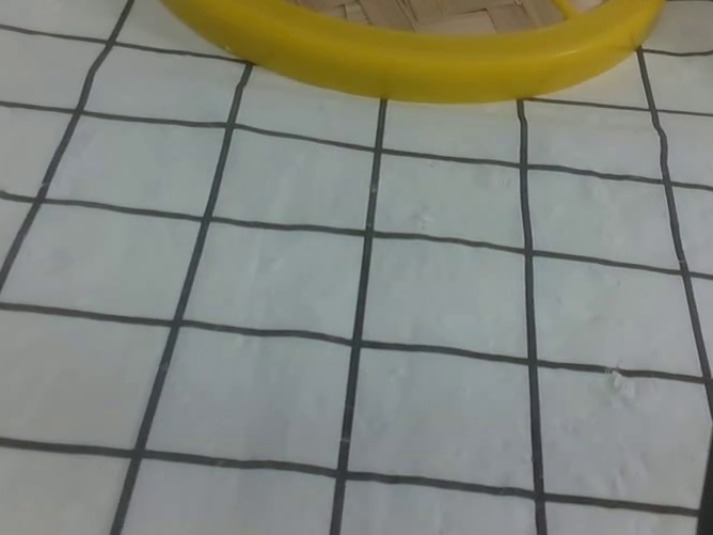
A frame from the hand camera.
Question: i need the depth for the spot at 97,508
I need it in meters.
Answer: 0.220 m

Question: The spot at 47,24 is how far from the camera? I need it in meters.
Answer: 0.338 m

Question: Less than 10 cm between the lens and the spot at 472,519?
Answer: no

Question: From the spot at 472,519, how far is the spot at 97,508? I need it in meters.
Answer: 0.085 m

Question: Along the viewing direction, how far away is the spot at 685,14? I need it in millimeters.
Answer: 384 mm

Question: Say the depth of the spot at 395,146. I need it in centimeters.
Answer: 31.1 cm

